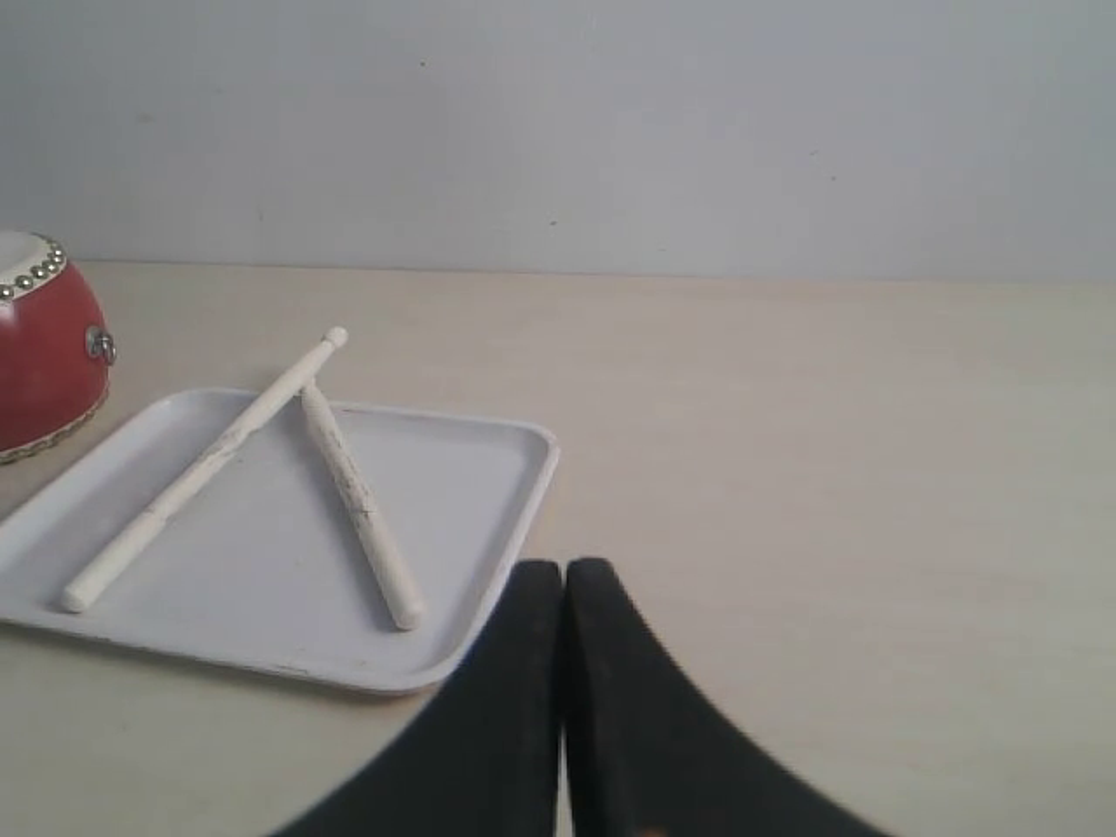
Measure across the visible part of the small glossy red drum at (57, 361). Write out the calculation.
True span ≈ 10.9 cm
Endpoints: (57, 244), (57, 440)
Apparent span = 440 - 244 = 196 px
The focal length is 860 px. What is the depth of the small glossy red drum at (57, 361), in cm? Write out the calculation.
Distance from the camera = focal length · true span / apparent span = 860 · 10.9 / 196 = 47.8 cm
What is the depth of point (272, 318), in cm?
64.1
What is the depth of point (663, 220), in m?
0.653
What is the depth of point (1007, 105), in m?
0.572
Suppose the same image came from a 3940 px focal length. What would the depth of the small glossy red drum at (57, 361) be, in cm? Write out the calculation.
Distance from the camera = focal length · true span / apparent span = 3940 · 10.9 / 196 = 219.1 cm
